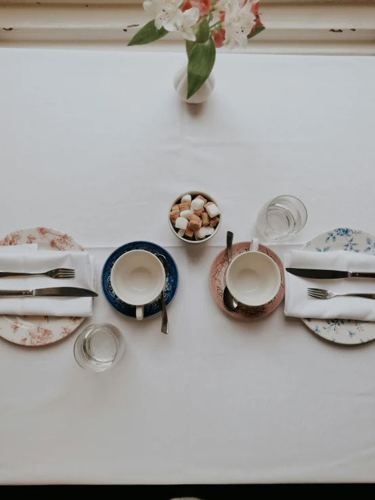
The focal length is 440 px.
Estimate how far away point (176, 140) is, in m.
0.842
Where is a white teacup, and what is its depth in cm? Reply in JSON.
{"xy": [138, 279], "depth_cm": 79.8}
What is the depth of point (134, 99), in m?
0.852
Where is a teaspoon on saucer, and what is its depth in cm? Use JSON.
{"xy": [227, 293], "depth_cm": 78.9}
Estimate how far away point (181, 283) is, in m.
0.806
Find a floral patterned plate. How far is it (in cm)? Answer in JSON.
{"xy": [149, 306], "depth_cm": 78.8}
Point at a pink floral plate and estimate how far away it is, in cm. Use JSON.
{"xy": [221, 283], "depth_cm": 80.3}
